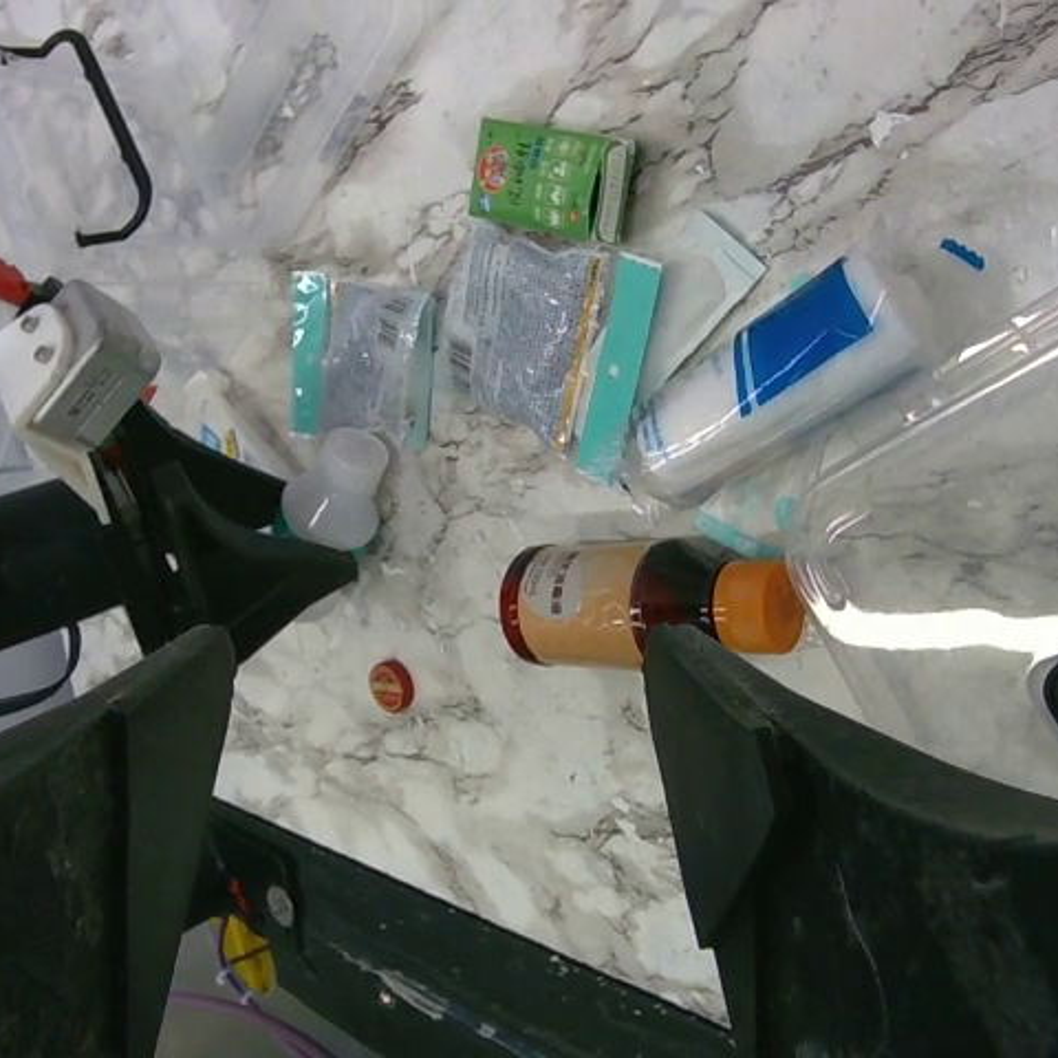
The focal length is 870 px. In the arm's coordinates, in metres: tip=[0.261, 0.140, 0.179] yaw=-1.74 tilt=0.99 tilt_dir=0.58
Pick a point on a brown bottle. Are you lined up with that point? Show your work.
Brown bottle: at (578, 605)
Going straight down, the gripper lands at: (839, 506)
Gap right in the picture: about -0.065 m
Gap up in the picture: about -0.035 m
Picture right, in the arm's axes = (cos(yaw), sin(yaw)) = (cos(-1.74), sin(-1.74)) = (-0.168, -0.986)
Picture up, in the arm's axes = (-sin(yaw), cos(yaw)) = (0.986, -0.168)
Move = gap right * picture right + gap up * picture up = -0.065 * (-0.168, -0.986) + (-0.035) * (0.986, -0.168) = (-0.024, 0.070) m
Goal = tip + move = (0.261, 0.140) + (-0.024, 0.070) = (0.237, 0.210) m
Distance to move = sqrt((-0.024)^2 + 0.070^2) = 0.074 m
Lined up (within 0.02 m)? 0.074 >= 0.02, so no
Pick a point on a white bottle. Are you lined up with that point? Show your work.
White bottle: at (329, 501)
Going straight down, the gripper lands at: (839, 506)
Gap right in the picture: about -0.210 m
Gap up in the picture: about -0.021 m
Picture right, in the arm's axes = (cos(yaw), sin(yaw)) = (cos(-1.74), sin(-1.74)) = (-0.168, -0.986)
Picture up, in the arm's axes = (-sin(yaw), cos(yaw)) = (0.986, -0.168)
Move = gap right * picture right + gap up * picture up = -0.210 * (-0.168, -0.986) + (-0.021) * (0.986, -0.168) = (0.015, 0.211) m
Goal = tip + move = (0.261, 0.140) + (0.015, 0.211) = (0.276, 0.351) m
Distance to move = sqrt(0.015^2 + 0.211^2) = 0.212 m
Lined up (within 0.02 m)? 0.212 >= 0.02, so no
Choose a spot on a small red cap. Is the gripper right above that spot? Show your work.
Small red cap: at (393, 688)
Going straight down, the gripper lands at: (839, 506)
Gap right in the picture: about -0.208 m
Gap up in the picture: about -0.119 m
Picture right, in the arm's axes = (cos(yaw), sin(yaw)) = (cos(-1.74), sin(-1.74)) = (-0.168, -0.986)
Picture up, in the arm's axes = (-sin(yaw), cos(yaw)) = (0.986, -0.168)
Move = gap right * picture right + gap up * picture up = -0.208 * (-0.168, -0.986) + (-0.119) * (0.986, -0.168) = (-0.082, 0.225) m
Goal = tip + move = (0.261, 0.140) + (-0.082, 0.225) = (0.179, 0.365) m
Distance to move = sqrt((-0.082)^2 + 0.225^2) = 0.239 m
Lined up (within 0.02 m)? 0.239 >= 0.02, so no
